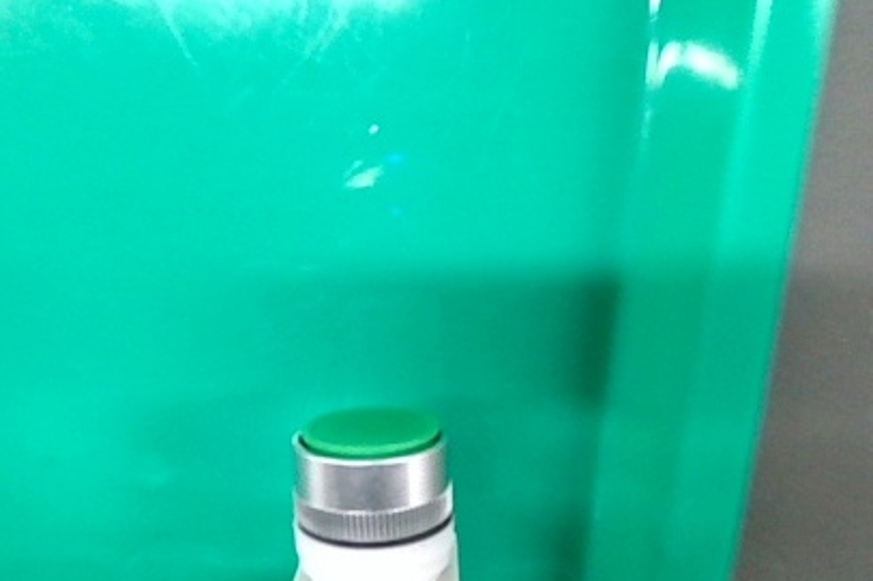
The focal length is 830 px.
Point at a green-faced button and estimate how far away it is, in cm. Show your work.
Pixel: (387, 431)
Endpoints: (301, 434), (440, 434)
Size in the image = 440 - 301 = 139 px
Actual size ≈ 2.4 cm
Depth = focal length * actual size / size in the image = 830 * 2.4 / 139 = 14.3 cm
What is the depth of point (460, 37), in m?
0.17
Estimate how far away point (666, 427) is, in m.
0.18
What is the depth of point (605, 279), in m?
0.19
